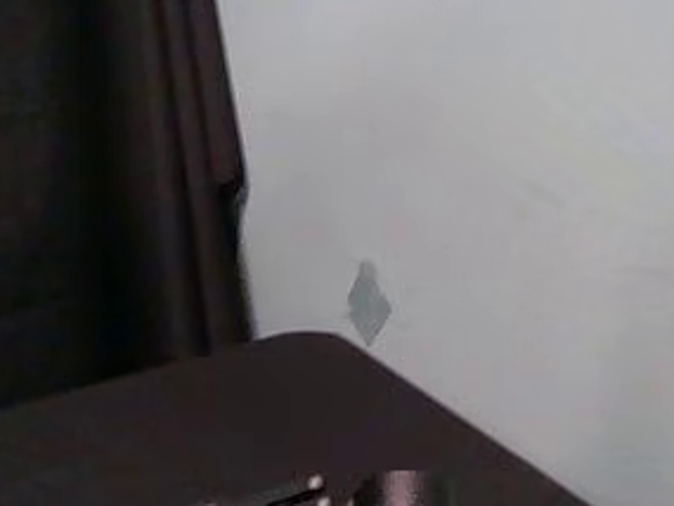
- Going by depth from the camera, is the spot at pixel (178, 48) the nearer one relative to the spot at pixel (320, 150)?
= no
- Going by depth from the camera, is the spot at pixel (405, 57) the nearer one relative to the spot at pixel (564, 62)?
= no
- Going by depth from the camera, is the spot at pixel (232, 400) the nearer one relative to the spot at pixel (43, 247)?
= yes
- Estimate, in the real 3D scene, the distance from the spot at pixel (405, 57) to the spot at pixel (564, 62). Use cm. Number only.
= 15.2
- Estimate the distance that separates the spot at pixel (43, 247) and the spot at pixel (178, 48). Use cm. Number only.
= 23.1
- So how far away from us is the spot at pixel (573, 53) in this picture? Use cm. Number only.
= 48.8
